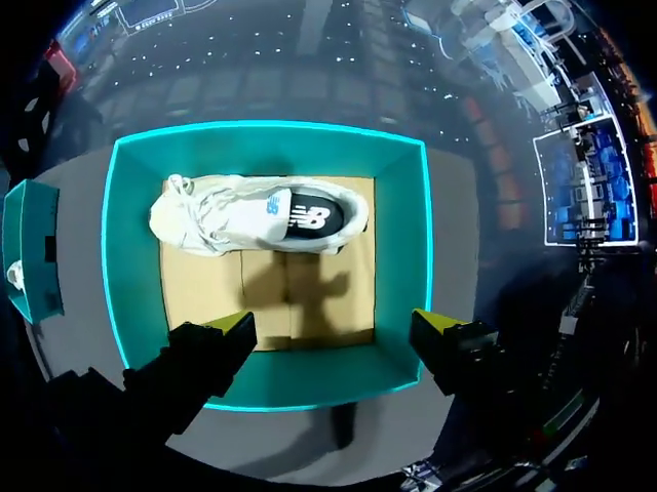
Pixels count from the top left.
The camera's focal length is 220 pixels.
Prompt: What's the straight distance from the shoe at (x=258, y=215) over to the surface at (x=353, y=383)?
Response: 22.9cm

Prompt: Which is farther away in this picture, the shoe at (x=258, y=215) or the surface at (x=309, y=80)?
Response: The surface at (x=309, y=80)

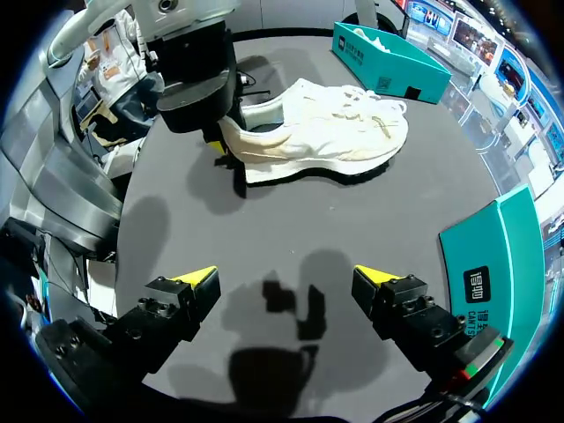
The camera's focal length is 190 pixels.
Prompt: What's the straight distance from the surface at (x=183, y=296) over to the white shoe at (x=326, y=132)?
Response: 25.6cm

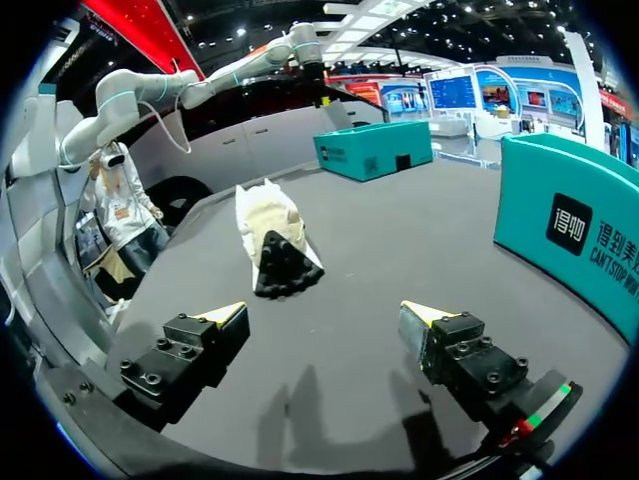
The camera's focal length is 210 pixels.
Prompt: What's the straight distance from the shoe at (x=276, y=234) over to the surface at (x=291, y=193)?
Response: 43.9cm

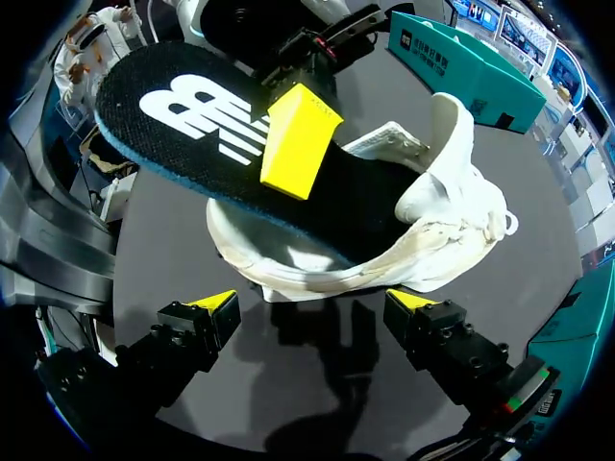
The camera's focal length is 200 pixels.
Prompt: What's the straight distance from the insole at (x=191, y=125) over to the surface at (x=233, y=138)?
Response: 1.6cm

